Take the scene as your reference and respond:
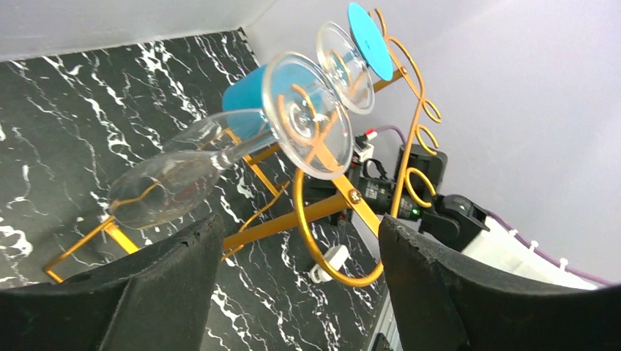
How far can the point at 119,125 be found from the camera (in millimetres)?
434

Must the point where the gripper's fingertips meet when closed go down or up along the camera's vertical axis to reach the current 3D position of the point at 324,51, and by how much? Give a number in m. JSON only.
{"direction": "up", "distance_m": 0.102}

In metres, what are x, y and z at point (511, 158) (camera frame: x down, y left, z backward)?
(-0.039, -0.395, -0.600)

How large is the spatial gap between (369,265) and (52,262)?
644 mm

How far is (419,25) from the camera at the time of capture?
1.897 ft

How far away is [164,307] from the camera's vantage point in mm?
84

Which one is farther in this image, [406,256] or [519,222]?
[519,222]

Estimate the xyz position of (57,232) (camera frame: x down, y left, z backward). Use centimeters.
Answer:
(6.0, 27.2, -34.4)

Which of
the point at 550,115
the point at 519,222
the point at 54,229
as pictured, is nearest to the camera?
the point at 54,229

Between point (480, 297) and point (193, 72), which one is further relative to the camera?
point (193, 72)

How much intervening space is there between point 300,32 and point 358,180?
38.6 centimetres

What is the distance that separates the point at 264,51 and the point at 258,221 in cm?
42.1

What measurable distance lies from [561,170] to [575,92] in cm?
14.0

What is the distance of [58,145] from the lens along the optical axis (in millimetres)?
372

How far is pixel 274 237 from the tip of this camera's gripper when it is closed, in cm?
44.7

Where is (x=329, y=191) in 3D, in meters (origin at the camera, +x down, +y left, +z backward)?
(0.019, -0.037, -0.476)

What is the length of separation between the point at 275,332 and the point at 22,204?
386 millimetres

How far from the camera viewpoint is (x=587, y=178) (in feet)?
1.807

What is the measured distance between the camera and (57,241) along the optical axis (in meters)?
0.342

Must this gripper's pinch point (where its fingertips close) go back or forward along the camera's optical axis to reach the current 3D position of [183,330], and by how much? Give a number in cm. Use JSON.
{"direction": "back", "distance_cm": 5.3}

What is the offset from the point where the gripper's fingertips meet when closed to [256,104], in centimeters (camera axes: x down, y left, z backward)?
(-9.3, 4.7, -17.6)

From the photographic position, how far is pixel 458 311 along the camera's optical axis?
0.070 meters

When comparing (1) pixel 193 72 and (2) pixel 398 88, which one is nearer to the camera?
(1) pixel 193 72

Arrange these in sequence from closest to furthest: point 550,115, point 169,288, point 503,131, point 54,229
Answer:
point 169,288
point 54,229
point 550,115
point 503,131

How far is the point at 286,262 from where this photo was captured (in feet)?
1.928

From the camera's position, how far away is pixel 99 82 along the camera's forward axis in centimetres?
43.2

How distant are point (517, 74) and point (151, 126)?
1.987ft
